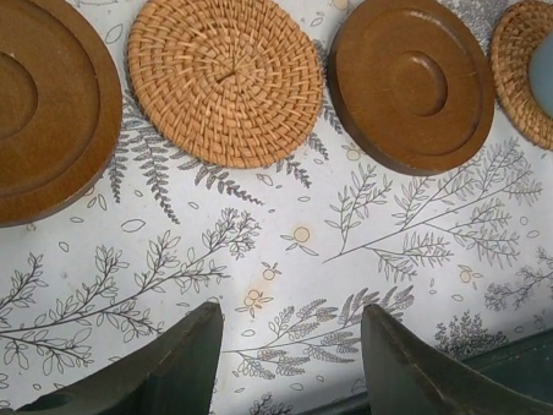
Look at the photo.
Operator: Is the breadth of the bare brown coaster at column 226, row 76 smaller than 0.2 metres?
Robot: yes
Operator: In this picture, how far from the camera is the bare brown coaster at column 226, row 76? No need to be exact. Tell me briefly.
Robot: Approximately 0.24 metres.
